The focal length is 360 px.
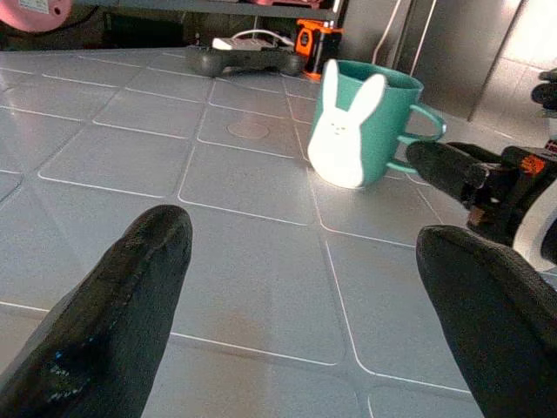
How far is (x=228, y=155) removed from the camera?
1.085 ft

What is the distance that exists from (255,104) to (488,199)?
32.0cm

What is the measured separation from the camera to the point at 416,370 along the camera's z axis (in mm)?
172

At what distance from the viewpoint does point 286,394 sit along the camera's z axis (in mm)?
152

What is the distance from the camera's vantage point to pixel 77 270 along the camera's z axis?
188 mm

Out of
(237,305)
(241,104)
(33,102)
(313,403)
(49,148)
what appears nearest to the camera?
(313,403)

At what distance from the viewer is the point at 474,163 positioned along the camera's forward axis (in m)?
0.218

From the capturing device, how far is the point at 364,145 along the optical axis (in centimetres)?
28.5

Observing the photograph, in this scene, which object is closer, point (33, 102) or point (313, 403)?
point (313, 403)

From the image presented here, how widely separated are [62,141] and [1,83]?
0.173 metres

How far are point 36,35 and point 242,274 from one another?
0.603 m

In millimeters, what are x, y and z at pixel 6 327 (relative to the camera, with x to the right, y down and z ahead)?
(-122, 54, 155)

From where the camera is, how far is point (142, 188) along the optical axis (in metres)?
0.263

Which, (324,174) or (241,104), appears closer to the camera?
(324,174)

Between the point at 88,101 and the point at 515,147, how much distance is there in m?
0.404

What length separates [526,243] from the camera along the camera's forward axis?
0.649ft

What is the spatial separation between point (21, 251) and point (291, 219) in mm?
168

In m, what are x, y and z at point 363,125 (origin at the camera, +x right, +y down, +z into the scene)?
(0.065, -0.064, 0.275)

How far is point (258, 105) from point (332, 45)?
10.43 inches

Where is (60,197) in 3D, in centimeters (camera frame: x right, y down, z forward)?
(-15.1, -0.7, 23.9)

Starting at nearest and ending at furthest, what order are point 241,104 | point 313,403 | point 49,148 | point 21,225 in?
point 313,403, point 21,225, point 49,148, point 241,104

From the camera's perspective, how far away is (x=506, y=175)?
0.210 m

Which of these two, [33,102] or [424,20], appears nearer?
[33,102]
